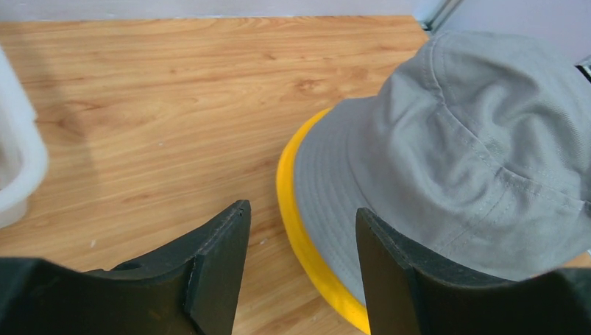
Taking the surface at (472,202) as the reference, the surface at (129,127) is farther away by 0.201 m.
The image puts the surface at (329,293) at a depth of 0.212 m.
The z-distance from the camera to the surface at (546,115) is 0.161 m.
